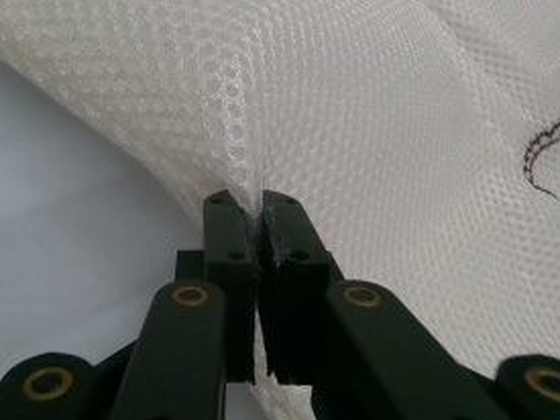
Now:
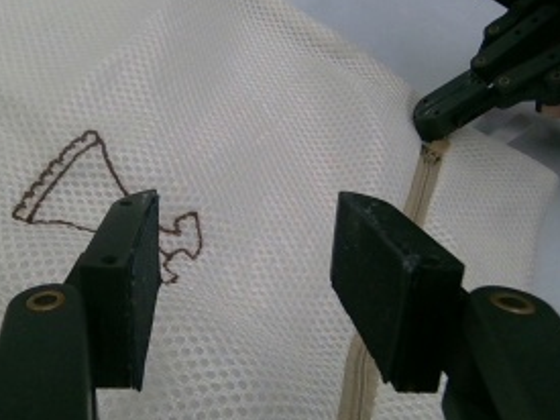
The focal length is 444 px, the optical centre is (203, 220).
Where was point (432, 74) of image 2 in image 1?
out of view
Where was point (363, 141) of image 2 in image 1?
out of view
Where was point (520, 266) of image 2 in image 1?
out of view
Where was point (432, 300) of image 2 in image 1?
on the gripper
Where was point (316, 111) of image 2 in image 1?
out of view
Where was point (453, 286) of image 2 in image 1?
on the gripper
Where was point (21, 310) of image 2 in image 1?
on the gripper
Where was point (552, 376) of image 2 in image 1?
on the gripper
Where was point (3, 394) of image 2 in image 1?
on the gripper
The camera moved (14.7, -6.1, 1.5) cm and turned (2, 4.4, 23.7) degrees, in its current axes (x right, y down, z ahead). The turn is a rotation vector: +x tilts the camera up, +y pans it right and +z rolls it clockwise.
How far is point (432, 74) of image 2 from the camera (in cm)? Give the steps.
Same point in image 1: out of view, so can't triangulate
Depth ~ 30.5 cm
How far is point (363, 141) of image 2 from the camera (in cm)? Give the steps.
Same point in image 1: out of view, so can't triangulate
Depth ~ 25.4 cm
